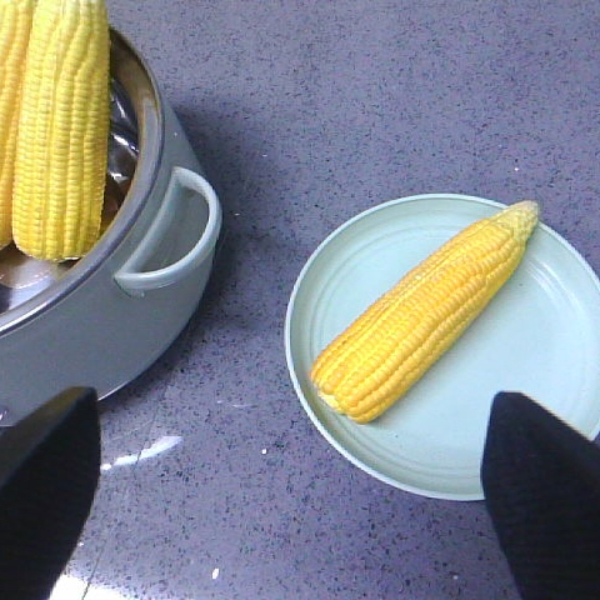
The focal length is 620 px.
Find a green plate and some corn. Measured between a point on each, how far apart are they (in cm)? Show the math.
Green plate: at (543, 343), depth ≈ 38.5 cm
Corn: at (379, 356), depth ≈ 35.2 cm
Gap in the image plane ≈ 10.5 cm
Depth gap = 38.5 - 35.2 = 3.3 cm
Total distance = √(gap in the image plane² + depth gap²) = √(10.5² + 3.3²) = 11.0 cm
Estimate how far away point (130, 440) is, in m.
0.397
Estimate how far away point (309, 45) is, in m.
0.536
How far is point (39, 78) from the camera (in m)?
0.343
